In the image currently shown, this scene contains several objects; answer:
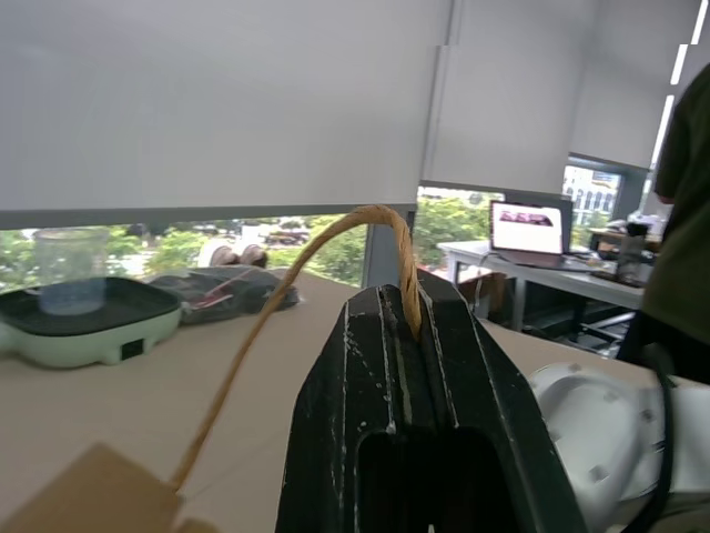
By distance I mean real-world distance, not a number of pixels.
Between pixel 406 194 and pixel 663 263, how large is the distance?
66.1 cm

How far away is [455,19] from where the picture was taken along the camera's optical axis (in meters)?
1.214

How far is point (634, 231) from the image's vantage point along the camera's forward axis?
1.193 metres

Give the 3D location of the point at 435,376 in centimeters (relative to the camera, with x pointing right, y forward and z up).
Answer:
(1.1, 6.3, -1.6)

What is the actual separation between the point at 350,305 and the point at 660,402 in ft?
0.660

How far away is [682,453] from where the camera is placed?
0.188 m

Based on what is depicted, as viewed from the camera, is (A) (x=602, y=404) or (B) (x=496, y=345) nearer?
(B) (x=496, y=345)

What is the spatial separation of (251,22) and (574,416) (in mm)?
860

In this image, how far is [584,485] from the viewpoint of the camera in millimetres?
172

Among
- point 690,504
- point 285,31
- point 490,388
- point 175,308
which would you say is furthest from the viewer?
point 285,31

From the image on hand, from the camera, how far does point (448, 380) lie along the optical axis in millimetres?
62

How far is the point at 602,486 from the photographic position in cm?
17.3

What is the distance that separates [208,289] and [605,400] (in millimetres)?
546

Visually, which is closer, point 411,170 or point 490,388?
point 490,388

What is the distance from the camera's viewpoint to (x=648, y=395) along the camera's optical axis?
212 mm

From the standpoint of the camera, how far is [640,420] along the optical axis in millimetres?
197

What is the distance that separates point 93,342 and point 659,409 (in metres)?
0.481

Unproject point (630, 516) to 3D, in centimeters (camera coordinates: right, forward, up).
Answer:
(11.7, 18.6, -10.8)

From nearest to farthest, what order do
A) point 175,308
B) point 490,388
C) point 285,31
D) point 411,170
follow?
point 490,388
point 175,308
point 285,31
point 411,170

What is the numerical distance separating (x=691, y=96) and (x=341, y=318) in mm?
1211

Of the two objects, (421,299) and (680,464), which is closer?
(421,299)

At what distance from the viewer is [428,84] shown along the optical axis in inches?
47.88

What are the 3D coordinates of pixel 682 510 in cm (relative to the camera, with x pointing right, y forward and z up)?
(13.8, 18.4, -10.4)
